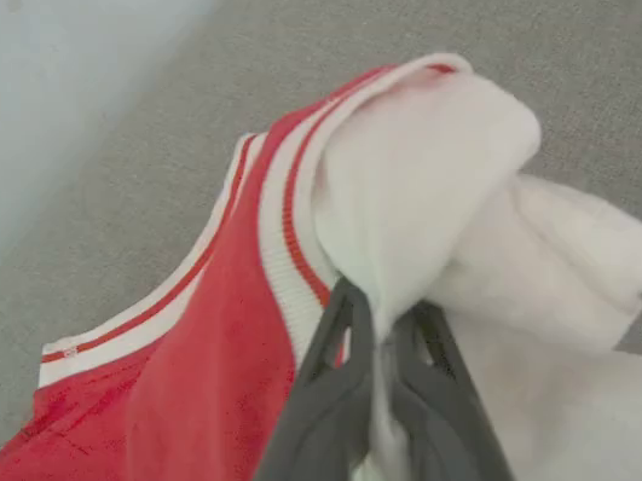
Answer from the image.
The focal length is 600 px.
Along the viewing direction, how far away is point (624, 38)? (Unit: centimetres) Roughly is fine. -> It's 33 centimetres away.
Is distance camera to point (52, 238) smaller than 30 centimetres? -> no
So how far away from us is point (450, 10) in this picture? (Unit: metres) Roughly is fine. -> Estimated at 0.37 metres.
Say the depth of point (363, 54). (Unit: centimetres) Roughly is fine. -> Looks like 37 centimetres.
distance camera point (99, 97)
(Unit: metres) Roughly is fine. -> 0.43 metres, roughly.
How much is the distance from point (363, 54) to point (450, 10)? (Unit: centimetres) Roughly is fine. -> Just about 6 centimetres.
